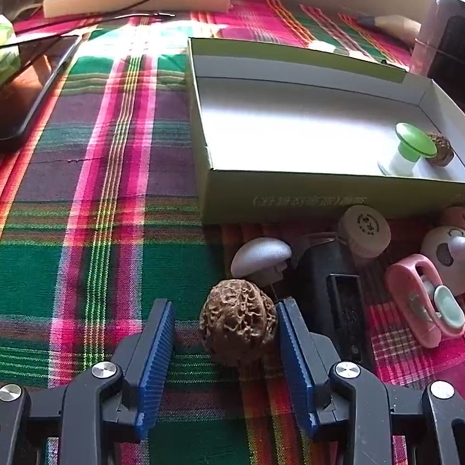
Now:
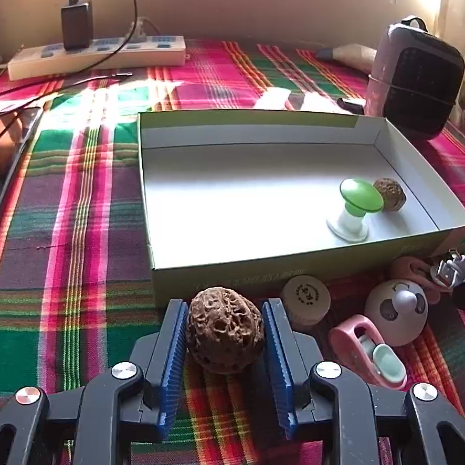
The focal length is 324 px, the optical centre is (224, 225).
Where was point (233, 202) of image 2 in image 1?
[285, 133]
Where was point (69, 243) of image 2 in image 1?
[105, 157]
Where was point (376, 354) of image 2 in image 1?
[437, 295]
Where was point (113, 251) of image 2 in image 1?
[155, 166]
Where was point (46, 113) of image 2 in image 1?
[85, 42]
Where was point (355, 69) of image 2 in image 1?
[397, 38]
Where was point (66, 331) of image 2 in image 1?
[95, 247]
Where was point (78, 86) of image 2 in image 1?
[119, 21]
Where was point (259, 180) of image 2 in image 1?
[310, 117]
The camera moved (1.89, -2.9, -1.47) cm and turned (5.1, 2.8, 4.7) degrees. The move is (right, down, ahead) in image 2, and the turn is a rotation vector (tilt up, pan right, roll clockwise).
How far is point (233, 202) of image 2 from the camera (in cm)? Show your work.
Match in image 1: (285, 133)
Lens distortion: too large to triangulate
Depth: about 22.7 cm
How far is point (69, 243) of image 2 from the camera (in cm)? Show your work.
Match in image 1: (105, 157)
Lens distortion: too large to triangulate
Depth: about 18.7 cm
